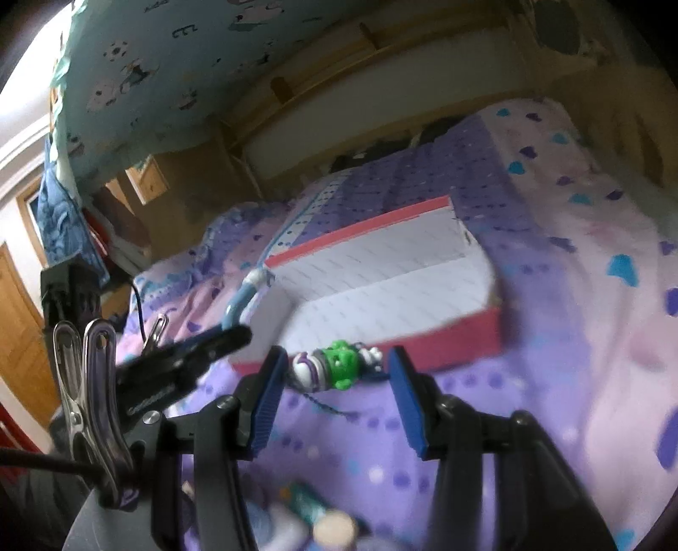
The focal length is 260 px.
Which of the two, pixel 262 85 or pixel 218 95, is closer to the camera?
pixel 218 95

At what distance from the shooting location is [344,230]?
0.298 metres

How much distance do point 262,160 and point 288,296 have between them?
62.31 inches

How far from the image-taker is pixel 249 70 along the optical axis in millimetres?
929

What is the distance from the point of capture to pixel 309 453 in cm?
18.3

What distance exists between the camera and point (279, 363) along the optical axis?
0.343 feet

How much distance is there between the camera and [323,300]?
0.367 meters

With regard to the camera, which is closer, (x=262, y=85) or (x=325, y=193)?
(x=325, y=193)

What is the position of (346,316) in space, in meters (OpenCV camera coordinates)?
(0.008, 0.037, 0.315)

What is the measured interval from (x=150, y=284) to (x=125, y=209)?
55.8cm

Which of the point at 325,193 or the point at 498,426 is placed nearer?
the point at 498,426

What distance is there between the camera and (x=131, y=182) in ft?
3.405

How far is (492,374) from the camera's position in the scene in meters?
0.163

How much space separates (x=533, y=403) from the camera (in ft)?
0.406

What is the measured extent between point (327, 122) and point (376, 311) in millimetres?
1329

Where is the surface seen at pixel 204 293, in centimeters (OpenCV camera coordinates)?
(-35.5, 2.0, 61.9)

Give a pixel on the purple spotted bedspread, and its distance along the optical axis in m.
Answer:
(523, 385), 0.141 m

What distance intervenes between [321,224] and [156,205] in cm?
120.7
